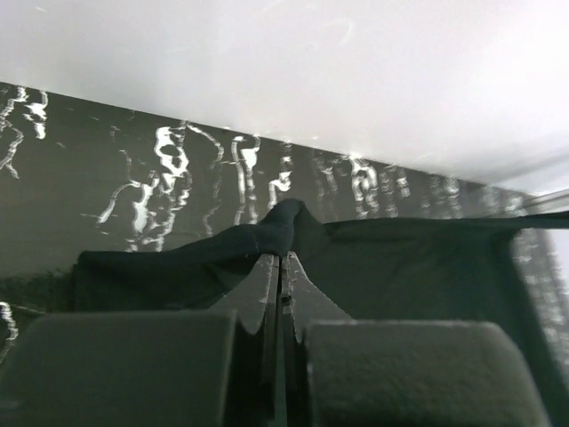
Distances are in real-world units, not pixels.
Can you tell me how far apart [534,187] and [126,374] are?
0.883m

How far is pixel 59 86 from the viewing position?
0.238 m

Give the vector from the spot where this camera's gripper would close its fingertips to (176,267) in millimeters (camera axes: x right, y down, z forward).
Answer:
(-77, 17, 100)

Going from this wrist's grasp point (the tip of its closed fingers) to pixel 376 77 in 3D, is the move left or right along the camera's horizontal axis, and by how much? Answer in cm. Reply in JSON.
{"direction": "right", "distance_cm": 7.5}

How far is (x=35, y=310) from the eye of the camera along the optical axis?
0.666 feet

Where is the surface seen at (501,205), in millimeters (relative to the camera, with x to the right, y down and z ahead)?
(406, -22, 645)

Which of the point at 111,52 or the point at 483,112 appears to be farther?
the point at 483,112

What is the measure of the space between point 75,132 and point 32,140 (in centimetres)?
2.7

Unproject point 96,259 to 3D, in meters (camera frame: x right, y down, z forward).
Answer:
(-0.125, 0.028, 0.228)

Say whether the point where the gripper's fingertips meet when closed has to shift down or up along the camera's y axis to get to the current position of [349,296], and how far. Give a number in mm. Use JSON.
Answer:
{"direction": "down", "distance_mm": 65}

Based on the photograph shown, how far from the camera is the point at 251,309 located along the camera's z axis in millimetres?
86

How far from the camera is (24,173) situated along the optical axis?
21.9cm

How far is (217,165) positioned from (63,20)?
5.77 inches

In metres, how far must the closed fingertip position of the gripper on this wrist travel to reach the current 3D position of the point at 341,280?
0.233

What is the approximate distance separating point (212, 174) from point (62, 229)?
0.121 metres

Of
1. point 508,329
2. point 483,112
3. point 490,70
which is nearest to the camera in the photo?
point 490,70

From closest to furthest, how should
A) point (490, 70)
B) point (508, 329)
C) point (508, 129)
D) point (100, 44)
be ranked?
1. point (100, 44)
2. point (490, 70)
3. point (508, 129)
4. point (508, 329)

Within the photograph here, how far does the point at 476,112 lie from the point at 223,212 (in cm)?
28.1

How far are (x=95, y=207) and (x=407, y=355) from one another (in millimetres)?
252

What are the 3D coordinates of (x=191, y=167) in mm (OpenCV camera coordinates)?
(-79, -41, 290)

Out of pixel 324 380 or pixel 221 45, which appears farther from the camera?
pixel 221 45

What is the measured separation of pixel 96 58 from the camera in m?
0.218

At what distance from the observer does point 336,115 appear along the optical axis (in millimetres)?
327

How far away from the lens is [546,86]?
1.071 ft

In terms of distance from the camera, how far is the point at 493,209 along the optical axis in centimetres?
61.9

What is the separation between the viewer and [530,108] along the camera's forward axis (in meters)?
0.365

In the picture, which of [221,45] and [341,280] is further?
[341,280]
